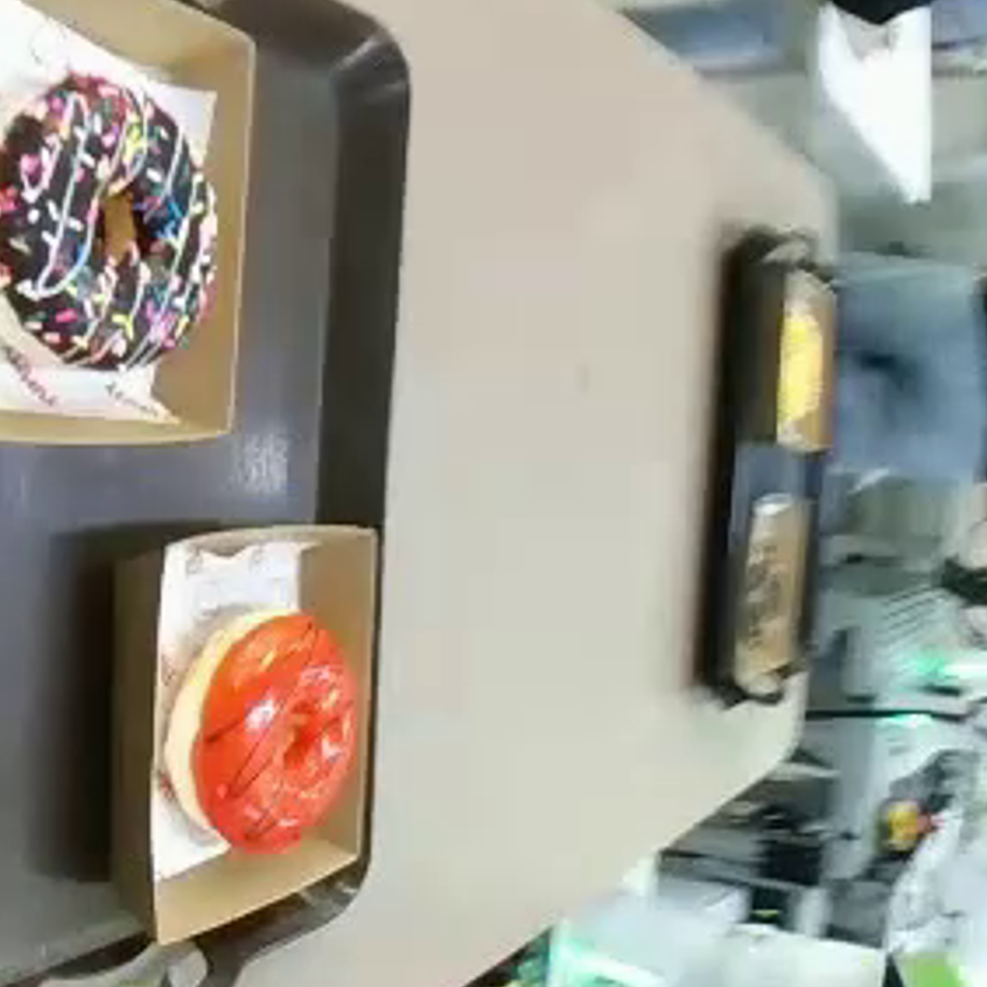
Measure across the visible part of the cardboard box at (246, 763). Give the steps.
True size: about 14.6 cm
Opposite edges: (246, 530), (246, 915)
Apparent size = 915 - 530 = 385 px
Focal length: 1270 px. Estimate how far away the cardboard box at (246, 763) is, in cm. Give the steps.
Distance = focal length * true size / apparent size = 1270 * 14.6 / 385 = 48.2 cm
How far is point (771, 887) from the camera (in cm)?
273.5
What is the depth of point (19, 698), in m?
0.401
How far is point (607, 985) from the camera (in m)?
1.188
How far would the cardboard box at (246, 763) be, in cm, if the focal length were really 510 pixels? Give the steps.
Distance = focal length * true size / apparent size = 510 * 14.6 / 385 = 19.3 cm
